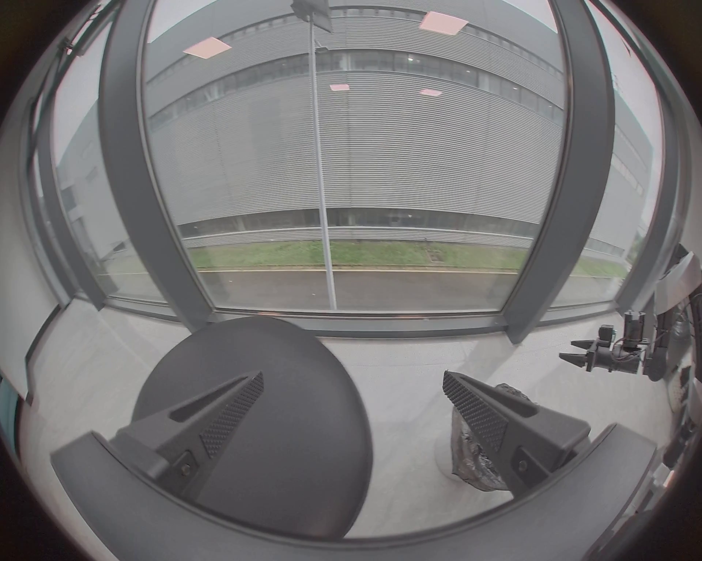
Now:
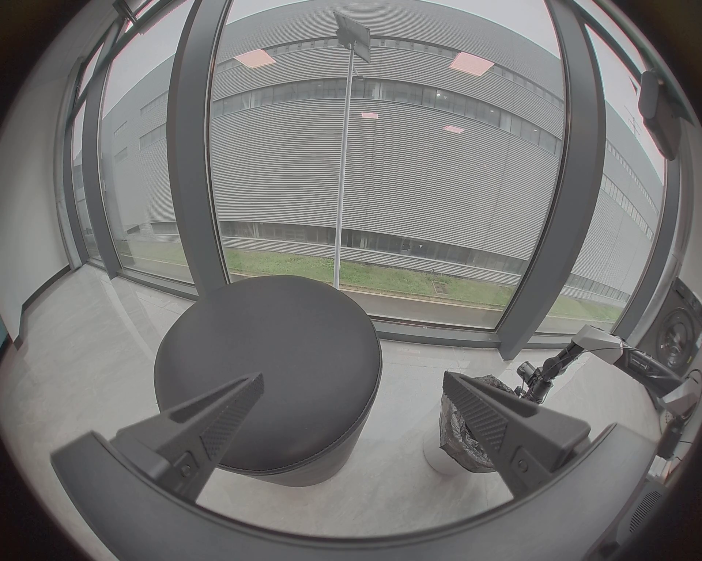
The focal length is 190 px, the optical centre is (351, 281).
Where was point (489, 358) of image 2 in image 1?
[496, 344]
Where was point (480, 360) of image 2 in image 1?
[487, 347]
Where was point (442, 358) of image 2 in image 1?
[448, 351]
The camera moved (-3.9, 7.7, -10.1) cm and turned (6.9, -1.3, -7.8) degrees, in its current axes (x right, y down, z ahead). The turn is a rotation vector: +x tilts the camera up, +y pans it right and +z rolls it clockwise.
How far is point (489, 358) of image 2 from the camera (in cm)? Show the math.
Match in image 1: (496, 344)
Lens distortion: too large to triangulate
Estimated depth ≈ 71.7 cm
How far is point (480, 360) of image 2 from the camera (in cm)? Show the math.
Match in image 1: (487, 347)
Lens distortion: too large to triangulate
Estimated depth ≈ 71.3 cm
